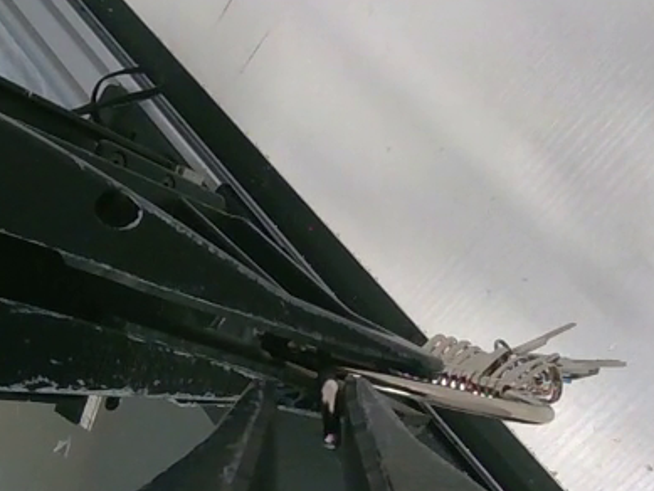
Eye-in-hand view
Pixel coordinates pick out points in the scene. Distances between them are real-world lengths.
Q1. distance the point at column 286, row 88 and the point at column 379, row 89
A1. Around 68 millimeters.

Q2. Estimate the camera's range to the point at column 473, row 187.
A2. 399 millimeters, roughly.

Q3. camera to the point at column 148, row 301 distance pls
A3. Somewhere near 156 millimeters.

